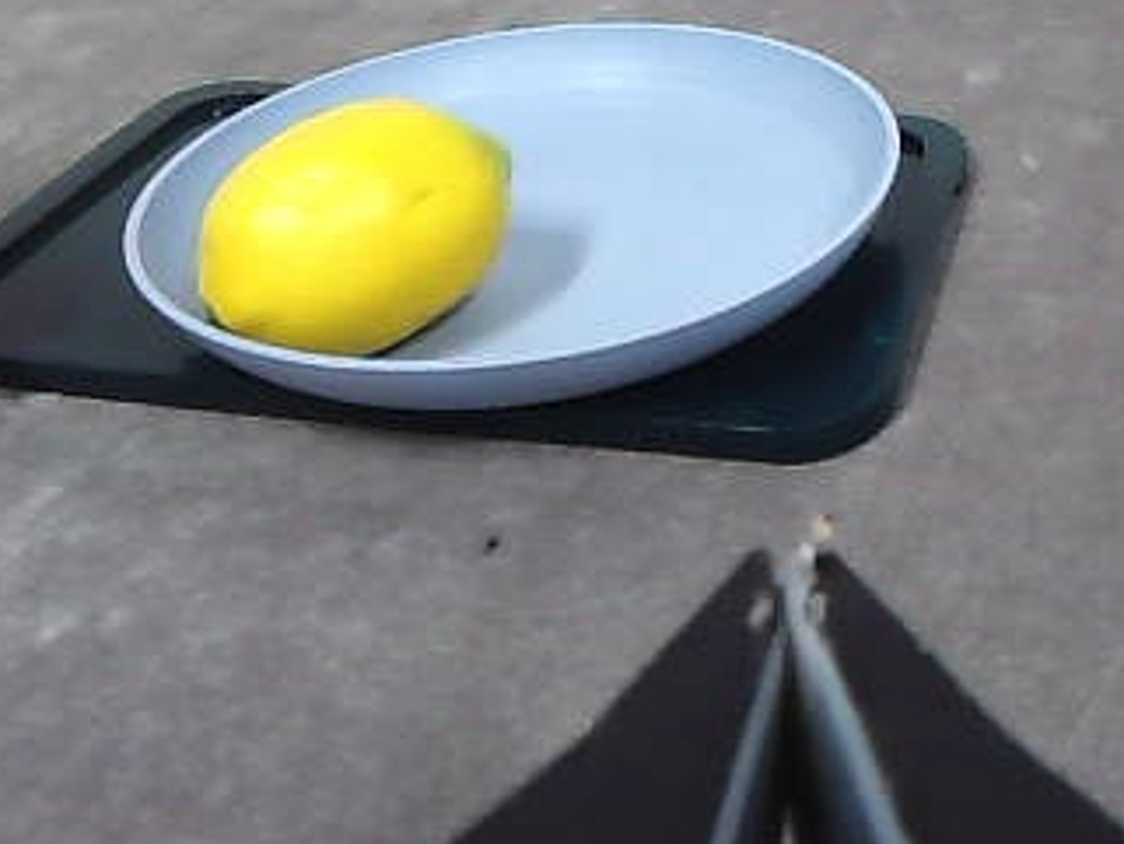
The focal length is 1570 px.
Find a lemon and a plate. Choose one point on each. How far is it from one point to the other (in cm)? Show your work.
Lemon: at (362, 218), depth ≈ 35.2 cm
Plate: at (705, 169), depth ≈ 45.0 cm
Difference across the image ≈ 7.3 cm
Depth difference = 45.0 − 35.2 = 9.8 cm
Straight-line distance = √(difference across the image² + depth difference²) = √(7.3² + 9.8²) = 12.2 cm
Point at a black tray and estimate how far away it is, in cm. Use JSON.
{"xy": [36, 309], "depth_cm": 41.8}
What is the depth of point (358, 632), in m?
0.32
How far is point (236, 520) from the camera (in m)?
0.35
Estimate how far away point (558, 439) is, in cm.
36.4
